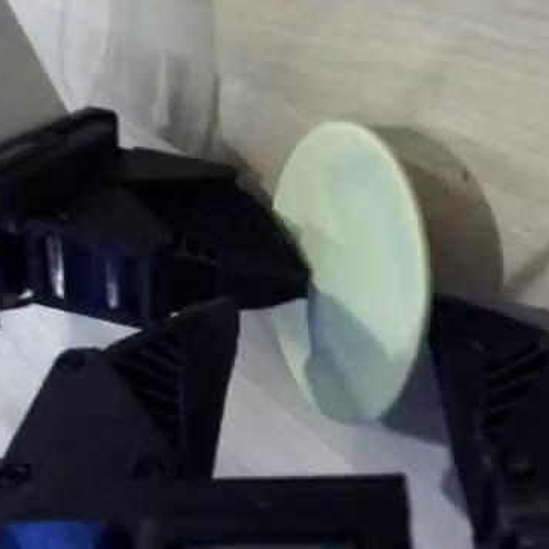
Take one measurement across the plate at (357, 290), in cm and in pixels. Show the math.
True size ≈ 11.0 cm
Edge pixels: (348, 423), (356, 124)
Size in pixels = √((356 − 348)² + (423 − 124)²) = 299 px
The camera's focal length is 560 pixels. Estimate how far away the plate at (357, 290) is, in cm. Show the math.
Distance = focal length × true size ÷ size in pixels = 560 × 11.0 ÷ 299 = 20.6 cm
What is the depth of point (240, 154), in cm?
27.7
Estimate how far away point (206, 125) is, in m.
0.291
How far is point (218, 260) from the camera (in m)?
0.213
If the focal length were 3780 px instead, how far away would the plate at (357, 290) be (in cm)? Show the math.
Distance = focal length × true size ÷ size in pixels = 3780 × 11.0 ÷ 299 = 139.1 cm
